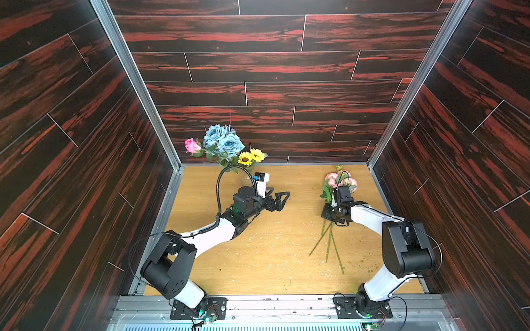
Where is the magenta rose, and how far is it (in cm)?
(191, 146), 74.4 cm
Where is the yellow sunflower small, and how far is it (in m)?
(257, 155), 0.962 m
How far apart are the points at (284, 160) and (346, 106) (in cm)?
44.7
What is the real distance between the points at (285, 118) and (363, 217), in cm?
60.5
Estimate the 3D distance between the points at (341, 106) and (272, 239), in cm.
70.1
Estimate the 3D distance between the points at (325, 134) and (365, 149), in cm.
28.9
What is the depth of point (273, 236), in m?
0.94
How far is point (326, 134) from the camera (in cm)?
108.2
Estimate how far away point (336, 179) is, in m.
1.08
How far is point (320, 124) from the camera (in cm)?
103.2
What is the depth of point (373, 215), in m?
0.59
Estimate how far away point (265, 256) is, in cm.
88.1
